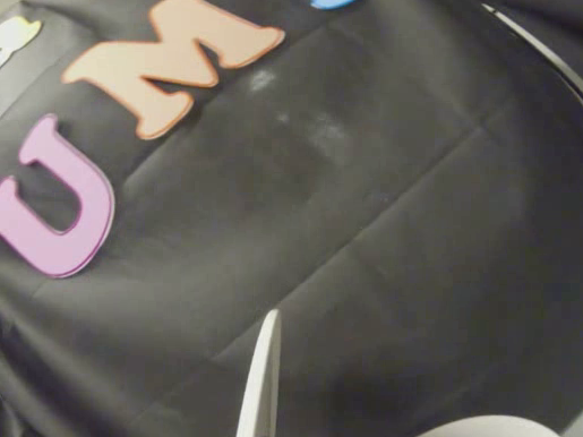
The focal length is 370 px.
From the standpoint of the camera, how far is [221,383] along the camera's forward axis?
53.5 centimetres

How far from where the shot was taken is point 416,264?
1.827 feet

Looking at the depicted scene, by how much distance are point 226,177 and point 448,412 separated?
1.975 feet

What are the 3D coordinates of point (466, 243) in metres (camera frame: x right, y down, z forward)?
(0.292, 0.034, 0.560)

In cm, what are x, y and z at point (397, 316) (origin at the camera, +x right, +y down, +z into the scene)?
(17.2, 17.1, 54.3)

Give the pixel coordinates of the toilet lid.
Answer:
[263,394]

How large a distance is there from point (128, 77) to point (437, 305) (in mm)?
739

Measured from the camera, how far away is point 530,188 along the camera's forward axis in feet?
1.889

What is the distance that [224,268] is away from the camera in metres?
0.567

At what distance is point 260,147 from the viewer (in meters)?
0.601

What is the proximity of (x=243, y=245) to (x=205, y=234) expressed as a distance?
0.218 feet

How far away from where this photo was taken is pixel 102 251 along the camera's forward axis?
58.7 cm

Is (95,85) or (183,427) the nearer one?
(183,427)

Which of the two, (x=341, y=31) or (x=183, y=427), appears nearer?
(x=183, y=427)

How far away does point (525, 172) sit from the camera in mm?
581

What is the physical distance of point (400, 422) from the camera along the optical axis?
50.7cm

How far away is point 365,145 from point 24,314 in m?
0.760
